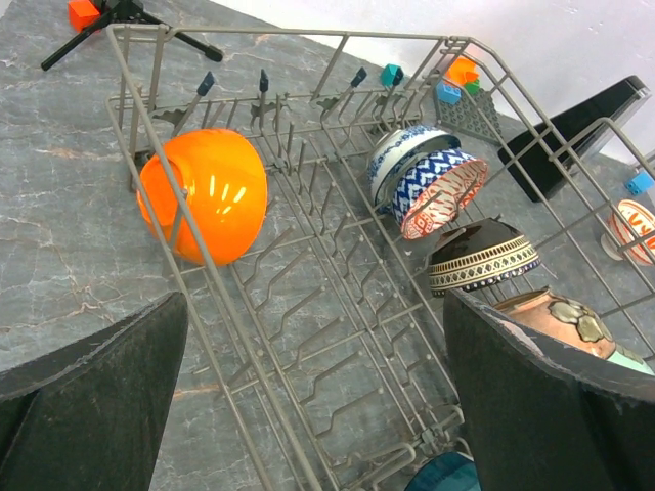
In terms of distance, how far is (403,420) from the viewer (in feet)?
1.433

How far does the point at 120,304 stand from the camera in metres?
0.380

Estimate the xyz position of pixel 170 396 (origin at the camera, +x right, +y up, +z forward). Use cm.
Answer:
(-4.7, -4.5, 13.0)

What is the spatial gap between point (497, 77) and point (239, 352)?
2.193 ft

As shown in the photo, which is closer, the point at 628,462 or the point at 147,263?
the point at 628,462

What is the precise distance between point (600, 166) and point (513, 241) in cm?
59.6

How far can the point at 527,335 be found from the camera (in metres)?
0.103

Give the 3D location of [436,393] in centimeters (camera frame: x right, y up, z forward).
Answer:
(11.5, -15.6, 46.8)

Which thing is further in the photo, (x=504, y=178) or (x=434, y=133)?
(x=504, y=178)

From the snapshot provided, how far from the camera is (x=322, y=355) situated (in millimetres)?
436

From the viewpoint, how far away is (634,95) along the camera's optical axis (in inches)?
23.03

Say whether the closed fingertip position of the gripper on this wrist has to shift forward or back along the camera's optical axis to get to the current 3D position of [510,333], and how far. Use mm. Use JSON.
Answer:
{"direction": "back", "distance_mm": 46}

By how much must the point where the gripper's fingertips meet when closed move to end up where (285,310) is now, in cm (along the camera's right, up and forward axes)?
(-3.8, -4.6, 29.4)

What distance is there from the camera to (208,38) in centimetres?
58.9

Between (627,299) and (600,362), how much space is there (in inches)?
28.87

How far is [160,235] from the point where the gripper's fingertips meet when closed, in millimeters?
210

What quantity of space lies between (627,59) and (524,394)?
87.3 centimetres

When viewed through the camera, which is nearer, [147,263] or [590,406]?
[590,406]

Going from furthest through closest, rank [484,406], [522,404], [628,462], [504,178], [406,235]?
[504,178] → [406,235] → [484,406] → [522,404] → [628,462]

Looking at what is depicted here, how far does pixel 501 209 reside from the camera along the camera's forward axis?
0.670m

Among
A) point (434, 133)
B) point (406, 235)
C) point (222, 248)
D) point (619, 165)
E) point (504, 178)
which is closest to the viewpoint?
point (222, 248)

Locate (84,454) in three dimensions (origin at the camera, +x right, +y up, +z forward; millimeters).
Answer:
(-46, -40, 83)

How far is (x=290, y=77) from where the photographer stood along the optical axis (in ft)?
2.028

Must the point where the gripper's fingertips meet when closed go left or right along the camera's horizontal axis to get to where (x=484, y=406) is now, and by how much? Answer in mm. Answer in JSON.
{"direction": "right", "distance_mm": 45}

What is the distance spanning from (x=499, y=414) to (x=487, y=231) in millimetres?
353

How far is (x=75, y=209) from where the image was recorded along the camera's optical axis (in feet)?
1.326

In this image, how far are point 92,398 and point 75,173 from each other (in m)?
0.401
